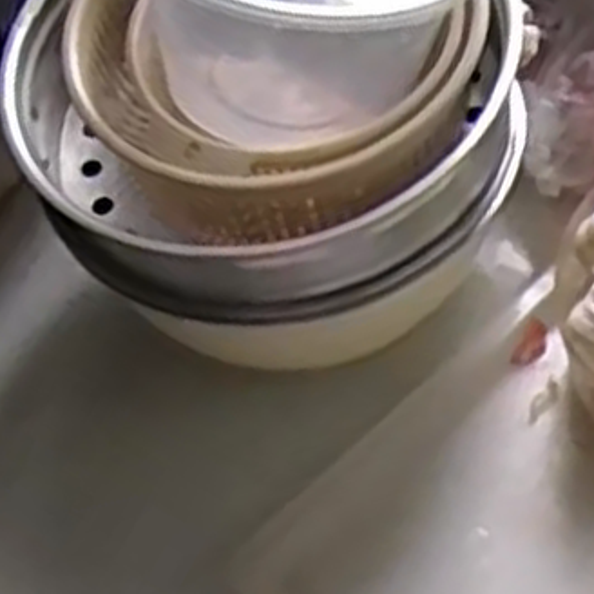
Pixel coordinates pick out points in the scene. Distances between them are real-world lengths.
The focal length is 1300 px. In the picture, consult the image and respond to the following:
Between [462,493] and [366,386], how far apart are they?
85 mm

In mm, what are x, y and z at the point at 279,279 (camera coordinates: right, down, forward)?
(-8, -8, 639)

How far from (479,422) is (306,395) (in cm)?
9.7

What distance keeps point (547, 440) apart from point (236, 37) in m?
0.267

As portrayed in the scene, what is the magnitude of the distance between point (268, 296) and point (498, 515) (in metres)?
0.165

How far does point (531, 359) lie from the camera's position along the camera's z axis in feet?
2.373

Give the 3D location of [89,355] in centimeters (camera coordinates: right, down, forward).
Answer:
(-11.9, 3.4, 76.5)

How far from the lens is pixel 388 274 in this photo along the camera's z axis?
653 millimetres

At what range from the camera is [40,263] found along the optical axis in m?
0.825

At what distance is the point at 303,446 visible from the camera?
70.9 cm

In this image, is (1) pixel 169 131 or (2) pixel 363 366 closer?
(1) pixel 169 131

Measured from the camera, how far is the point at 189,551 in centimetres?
68.4

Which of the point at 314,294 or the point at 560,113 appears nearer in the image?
the point at 314,294

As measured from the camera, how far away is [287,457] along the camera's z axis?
27.85 inches

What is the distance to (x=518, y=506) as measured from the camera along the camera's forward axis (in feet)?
2.192

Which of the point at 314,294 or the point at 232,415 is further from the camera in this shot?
the point at 232,415

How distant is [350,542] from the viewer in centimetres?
68.8

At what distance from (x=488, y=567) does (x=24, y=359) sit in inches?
12.00

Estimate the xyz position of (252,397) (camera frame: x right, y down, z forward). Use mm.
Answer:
(-25, 57, 737)

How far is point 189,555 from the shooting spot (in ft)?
2.239

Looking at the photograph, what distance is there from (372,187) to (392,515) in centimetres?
18.4
